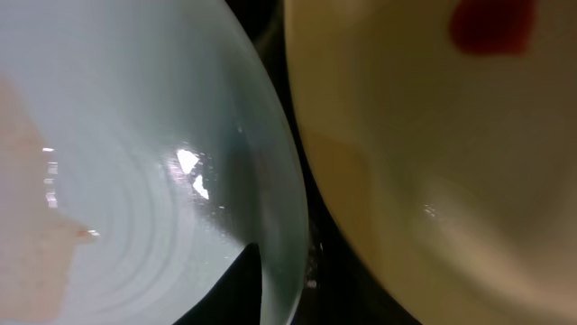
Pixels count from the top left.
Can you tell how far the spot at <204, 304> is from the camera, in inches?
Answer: The camera is 2.3 in from the spot at <204, 304>.
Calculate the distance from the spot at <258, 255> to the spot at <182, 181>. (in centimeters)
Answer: Best guess: 3.5 cm.
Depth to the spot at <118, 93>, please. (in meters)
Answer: About 0.087 m.
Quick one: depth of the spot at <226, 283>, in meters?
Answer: Roughly 0.067 m.
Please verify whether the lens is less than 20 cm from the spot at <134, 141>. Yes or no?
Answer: Yes
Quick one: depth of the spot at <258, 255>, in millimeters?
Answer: Depth: 85 mm.
